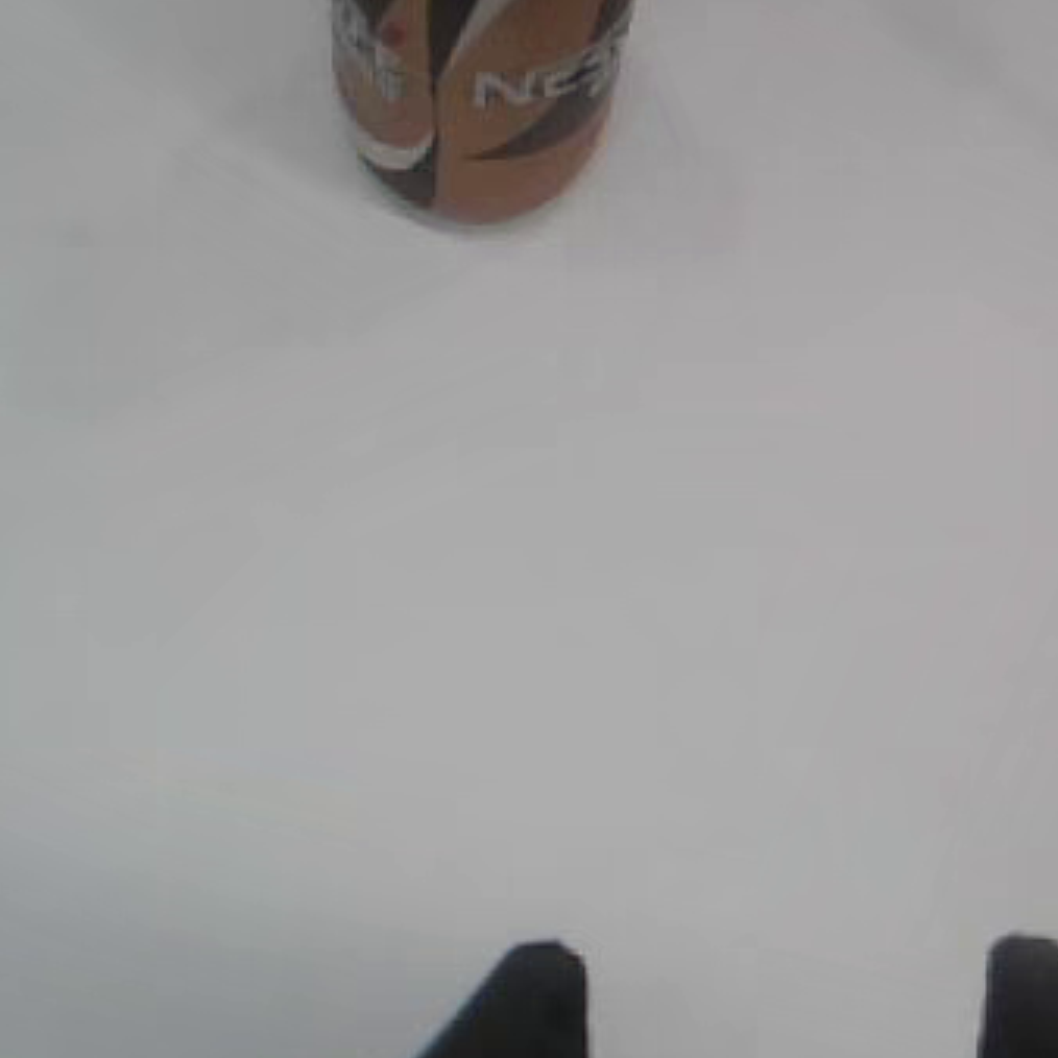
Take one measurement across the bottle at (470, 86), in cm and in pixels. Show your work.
Physical size ≈ 5.5 cm
Edges: (336, 86), (615, 86)
Size in pixels = 615 − 336 = 279 px
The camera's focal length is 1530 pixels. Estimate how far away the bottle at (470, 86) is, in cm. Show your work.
Depth = focal length × physical size ÷ size in pixels = 1530 × 5.5 ÷ 279 = 30.2 cm
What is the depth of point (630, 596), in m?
0.34
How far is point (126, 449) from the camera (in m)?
0.32
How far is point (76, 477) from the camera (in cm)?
31.4
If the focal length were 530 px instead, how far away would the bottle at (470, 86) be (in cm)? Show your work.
Depth = focal length × physical size ÷ size in pixels = 530 × 5.5 ÷ 279 = 10.4 cm
